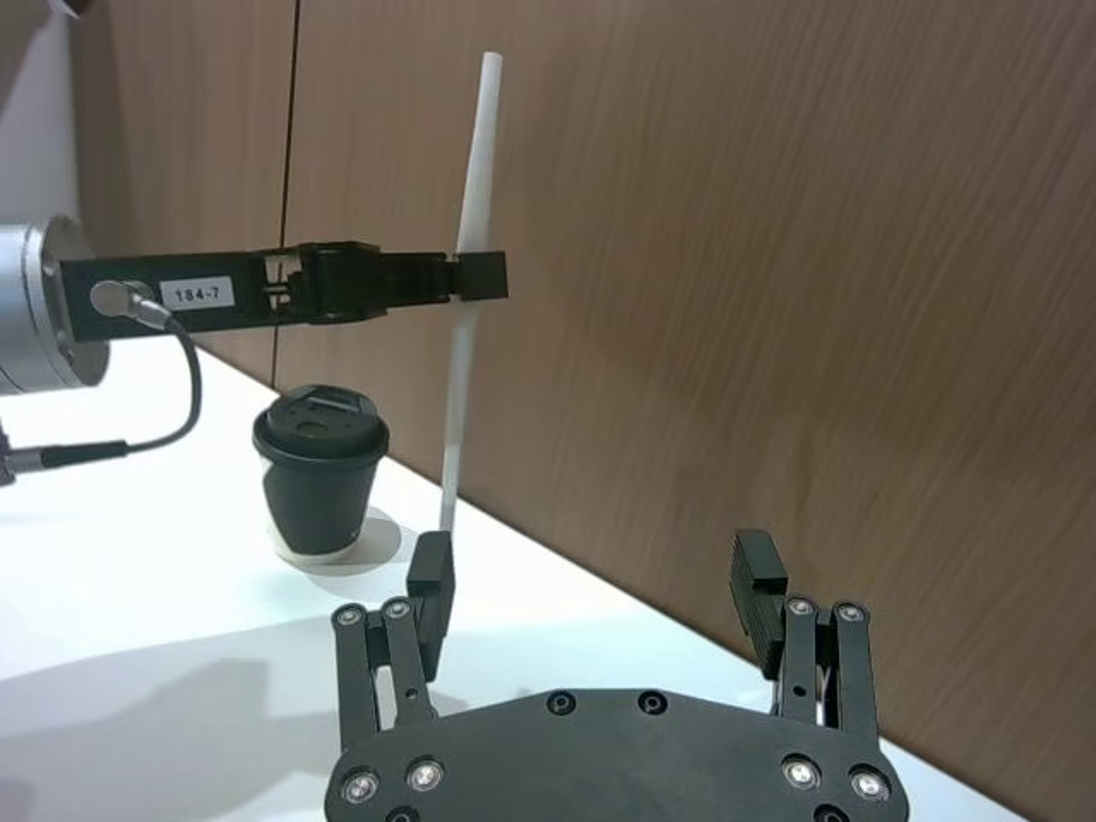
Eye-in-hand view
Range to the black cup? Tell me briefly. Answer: Looks like 42.6 cm.
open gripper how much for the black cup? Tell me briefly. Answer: Approximately 7.5 cm.
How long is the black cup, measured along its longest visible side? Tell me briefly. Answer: I'd guess 11.9 cm.
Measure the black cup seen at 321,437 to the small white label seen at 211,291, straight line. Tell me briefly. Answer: approx 22.5 cm
